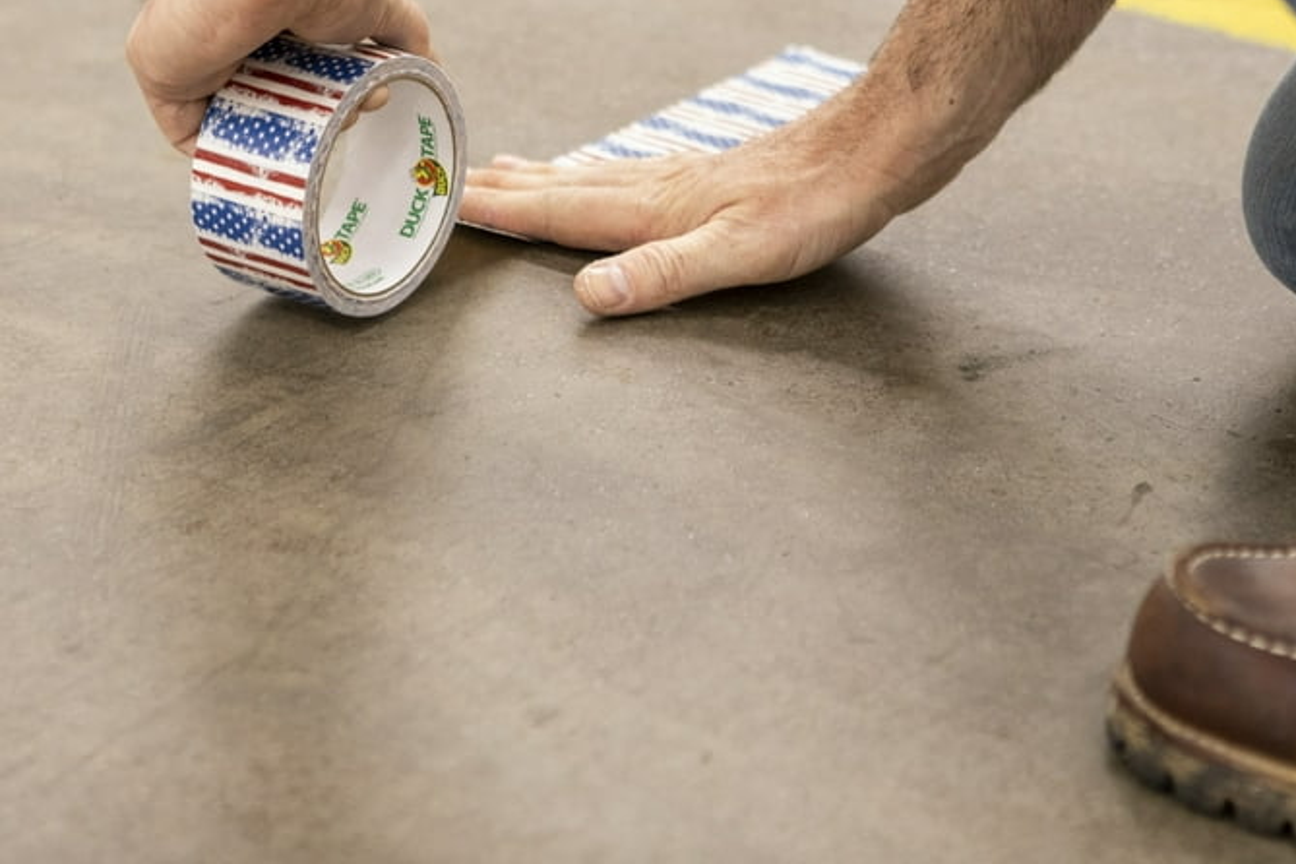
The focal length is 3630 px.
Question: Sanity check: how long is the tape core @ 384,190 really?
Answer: 0.08 meters

